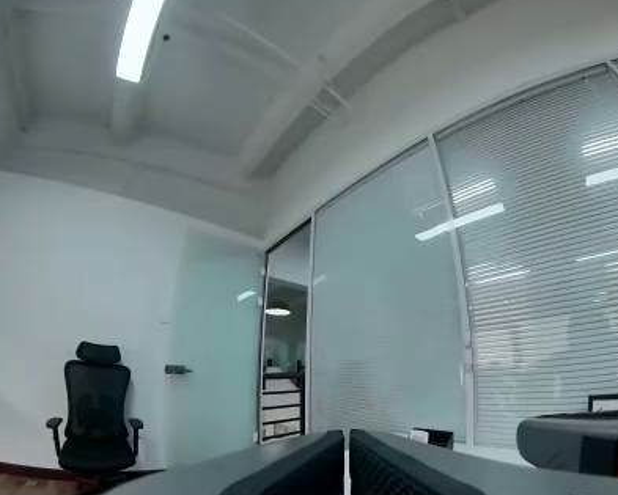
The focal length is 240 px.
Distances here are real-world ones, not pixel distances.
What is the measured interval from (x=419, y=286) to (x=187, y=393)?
219.4cm

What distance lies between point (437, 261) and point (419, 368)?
0.546 m

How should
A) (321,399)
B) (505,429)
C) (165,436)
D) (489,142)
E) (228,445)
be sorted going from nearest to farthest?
(505,429), (489,142), (321,399), (165,436), (228,445)

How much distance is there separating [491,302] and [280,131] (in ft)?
8.499

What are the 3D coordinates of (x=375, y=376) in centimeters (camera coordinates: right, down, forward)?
(36.1, 70.8, 114.5)

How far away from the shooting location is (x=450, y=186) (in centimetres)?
116.7

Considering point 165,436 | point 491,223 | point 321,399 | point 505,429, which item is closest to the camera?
point 505,429

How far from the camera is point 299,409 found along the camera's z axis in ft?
8.289

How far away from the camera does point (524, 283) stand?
2.382ft

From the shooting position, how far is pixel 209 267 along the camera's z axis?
2.470 meters

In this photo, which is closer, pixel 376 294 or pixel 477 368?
pixel 477 368

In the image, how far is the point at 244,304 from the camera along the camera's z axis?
2.530 m

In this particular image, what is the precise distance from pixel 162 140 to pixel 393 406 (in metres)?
3.611

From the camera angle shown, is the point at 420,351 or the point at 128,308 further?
the point at 128,308

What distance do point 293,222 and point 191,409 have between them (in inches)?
82.14

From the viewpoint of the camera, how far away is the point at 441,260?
1.073 meters

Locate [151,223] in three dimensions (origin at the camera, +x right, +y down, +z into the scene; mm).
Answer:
(-1600, -304, 2320)

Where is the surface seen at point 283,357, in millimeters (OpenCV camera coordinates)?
(-318, 1250, 2539)

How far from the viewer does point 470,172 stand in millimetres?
1093

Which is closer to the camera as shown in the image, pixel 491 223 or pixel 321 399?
pixel 491 223

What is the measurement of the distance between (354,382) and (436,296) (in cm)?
72.0

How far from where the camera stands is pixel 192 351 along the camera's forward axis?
80.54 inches

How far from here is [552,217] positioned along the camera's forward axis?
70.6 centimetres
